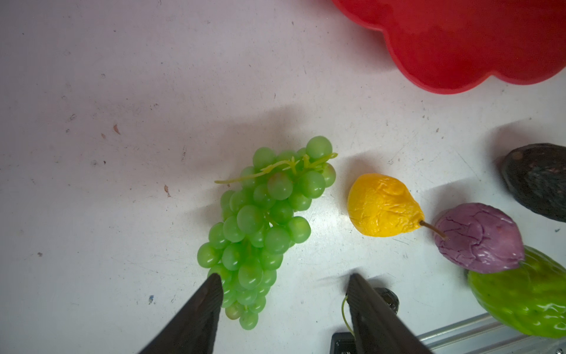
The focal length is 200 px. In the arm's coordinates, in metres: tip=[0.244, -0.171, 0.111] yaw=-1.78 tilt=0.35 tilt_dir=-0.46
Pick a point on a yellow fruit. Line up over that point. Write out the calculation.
Yellow fruit: pixel (384, 210)
Going straight down, the gripper lands at: (277, 248)
Error right in the picture ≈ 0.086 m
Error up in the picture ≈ 0.016 m
Picture right, in the arm's axes = (cos(yaw), sin(yaw)) = (cos(-1.78), sin(-1.78)) = (-0.208, -0.978)
Picture up, in the arm's axes = (-sin(yaw), cos(yaw)) = (0.978, -0.208)
Move = error right × picture right + error up × picture up = 0.086 × (-0.208, -0.978) + 0.016 × (0.978, -0.208) = (-0.002, -0.087) m
Goal = tip + move = (0.244, -0.171) + (-0.002, -0.087) = (0.242, -0.258) m
Distance to move = √((-0.002)² + (-0.087)²) = 0.087 m
Lined up before moving (within 0.02 m)? 0.087 ≥ 0.02, so no
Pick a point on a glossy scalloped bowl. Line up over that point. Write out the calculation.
Glossy scalloped bowl: pixel (455, 42)
Going straight down, the gripper lands at: (277, 248)
Error right in the picture ≈ 0.167 m
Error up in the picture ≈ 0.150 m
Picture right, in the arm's axes = (cos(yaw), sin(yaw)) = (cos(-1.78), sin(-1.78)) = (-0.208, -0.978)
Picture up, in the arm's axes = (-sin(yaw), cos(yaw)) = (0.978, -0.208)
Move = error right × picture right + error up × picture up = 0.167 × (-0.208, -0.978) + 0.150 × (0.978, -0.208) = (0.112, -0.195) m
Goal = tip + move = (0.244, -0.171) + (0.112, -0.195) = (0.356, -0.366) m
Distance to move = √(0.112² + (-0.195)²) = 0.225 m
Lined up before moving (within 0.02 m)? 0.225 ≥ 0.02, so no
